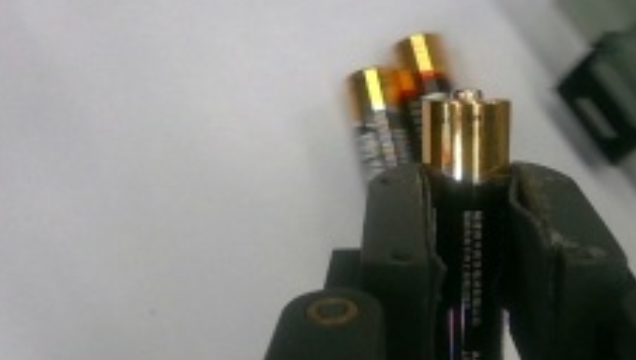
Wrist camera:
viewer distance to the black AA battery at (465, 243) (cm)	10.3
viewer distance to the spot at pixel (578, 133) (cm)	15.9
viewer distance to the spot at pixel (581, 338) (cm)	7.5
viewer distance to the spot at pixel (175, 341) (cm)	16.9
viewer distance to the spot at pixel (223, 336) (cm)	16.7
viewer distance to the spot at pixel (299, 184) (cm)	17.1
